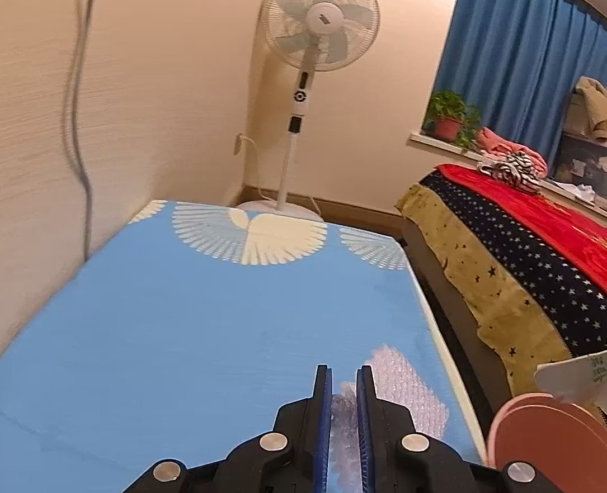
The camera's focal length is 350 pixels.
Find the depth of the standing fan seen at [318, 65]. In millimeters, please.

around 1212 mm

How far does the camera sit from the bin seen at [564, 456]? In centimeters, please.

around 29.0 cm

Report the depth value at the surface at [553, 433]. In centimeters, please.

around 30.5 cm

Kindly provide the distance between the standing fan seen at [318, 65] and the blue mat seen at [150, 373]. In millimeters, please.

around 1257 mm

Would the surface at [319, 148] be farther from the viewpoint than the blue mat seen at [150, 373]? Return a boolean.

true

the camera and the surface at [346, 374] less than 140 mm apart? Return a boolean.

false

